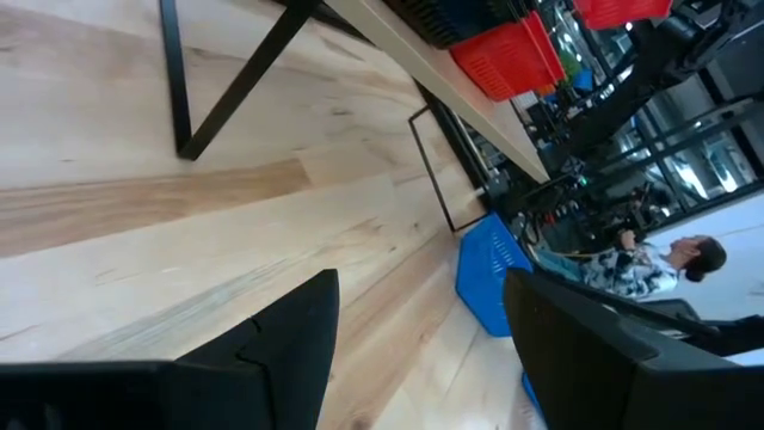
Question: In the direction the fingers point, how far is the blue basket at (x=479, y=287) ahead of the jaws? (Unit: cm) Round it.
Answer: about 32 centimeters

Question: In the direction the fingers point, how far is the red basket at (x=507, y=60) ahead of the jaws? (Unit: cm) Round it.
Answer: about 23 centimeters

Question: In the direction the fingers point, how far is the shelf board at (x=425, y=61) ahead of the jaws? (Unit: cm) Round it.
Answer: about 15 centimeters

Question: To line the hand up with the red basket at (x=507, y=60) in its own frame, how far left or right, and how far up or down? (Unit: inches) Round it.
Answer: right: 3 inches, then up: 3 inches

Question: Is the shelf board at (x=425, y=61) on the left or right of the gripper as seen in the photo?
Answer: right

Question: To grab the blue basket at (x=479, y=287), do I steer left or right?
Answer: right

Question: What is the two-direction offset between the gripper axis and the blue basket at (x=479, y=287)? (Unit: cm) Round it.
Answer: right: 10 centimeters, then down: 18 centimeters

